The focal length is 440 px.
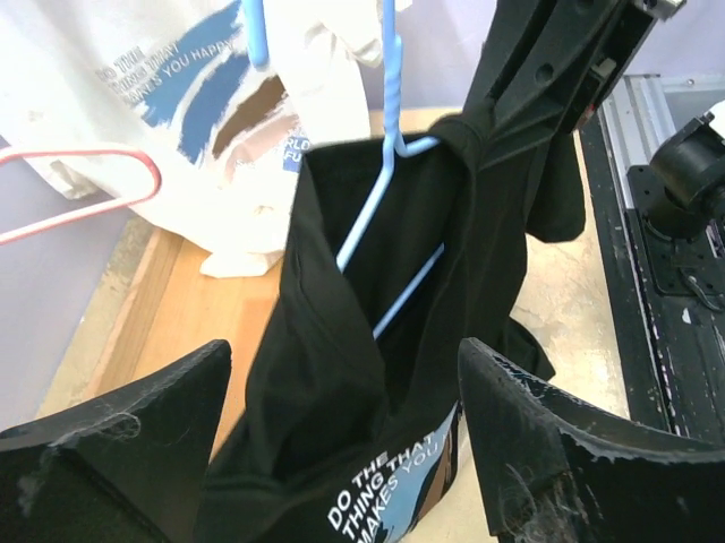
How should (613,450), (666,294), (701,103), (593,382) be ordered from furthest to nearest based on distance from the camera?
(701,103) > (666,294) > (593,382) > (613,450)

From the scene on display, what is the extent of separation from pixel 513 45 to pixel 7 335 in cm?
62.4

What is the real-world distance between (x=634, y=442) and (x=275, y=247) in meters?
0.529

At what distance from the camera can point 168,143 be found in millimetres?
569

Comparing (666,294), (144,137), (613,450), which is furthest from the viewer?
(144,137)

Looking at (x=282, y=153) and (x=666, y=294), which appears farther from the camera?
(x=282, y=153)

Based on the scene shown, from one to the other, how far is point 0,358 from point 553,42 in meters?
0.645

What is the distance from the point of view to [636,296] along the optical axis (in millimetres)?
523

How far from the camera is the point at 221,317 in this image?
581 mm

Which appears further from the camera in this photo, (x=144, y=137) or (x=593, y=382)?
(x=144, y=137)

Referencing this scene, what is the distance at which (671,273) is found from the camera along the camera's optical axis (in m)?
0.518

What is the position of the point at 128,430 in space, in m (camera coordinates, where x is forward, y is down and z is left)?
(0.084, 0.030, 0.046)

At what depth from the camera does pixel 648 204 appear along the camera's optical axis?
0.564 meters

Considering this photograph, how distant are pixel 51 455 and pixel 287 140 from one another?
0.586 m

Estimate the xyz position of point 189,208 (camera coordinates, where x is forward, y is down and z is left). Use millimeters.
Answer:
(618, -94, 251)

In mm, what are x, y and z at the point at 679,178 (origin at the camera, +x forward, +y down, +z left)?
(455, -102, -325)

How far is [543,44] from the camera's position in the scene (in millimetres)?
195

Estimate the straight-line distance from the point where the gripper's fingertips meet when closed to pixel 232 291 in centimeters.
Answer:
48.4

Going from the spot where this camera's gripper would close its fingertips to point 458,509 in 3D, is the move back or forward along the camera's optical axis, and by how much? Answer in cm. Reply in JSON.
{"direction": "forward", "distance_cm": 28.5}

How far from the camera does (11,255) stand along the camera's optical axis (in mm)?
529

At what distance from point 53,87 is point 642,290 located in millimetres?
709

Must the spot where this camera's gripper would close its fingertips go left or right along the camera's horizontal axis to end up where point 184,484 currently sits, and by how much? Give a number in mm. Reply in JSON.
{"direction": "left", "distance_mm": 38}

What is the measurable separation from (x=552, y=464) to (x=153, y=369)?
0.573 metres

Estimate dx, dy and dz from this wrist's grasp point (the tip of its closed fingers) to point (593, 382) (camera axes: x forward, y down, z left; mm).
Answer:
(330, 93, -254)

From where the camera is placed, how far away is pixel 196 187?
0.624m

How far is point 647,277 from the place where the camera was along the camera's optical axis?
0.525 meters
